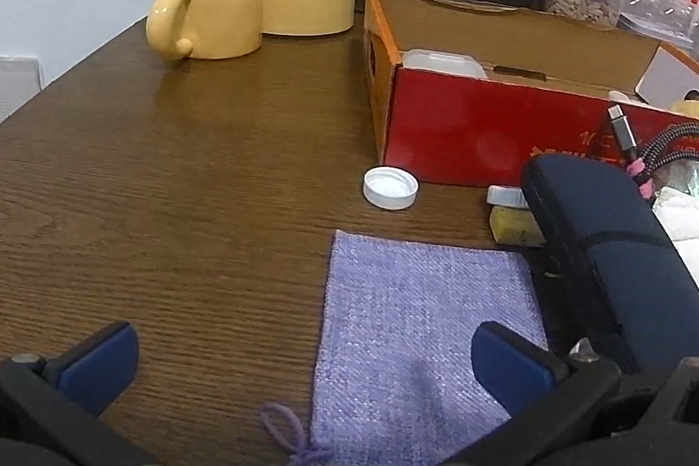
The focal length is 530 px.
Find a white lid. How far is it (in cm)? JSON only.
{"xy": [392, 189], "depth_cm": 28.4}
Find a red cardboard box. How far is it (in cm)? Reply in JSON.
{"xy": [486, 132], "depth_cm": 28.4}
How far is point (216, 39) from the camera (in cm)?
45.0
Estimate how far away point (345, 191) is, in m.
0.298
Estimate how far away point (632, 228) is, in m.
0.201
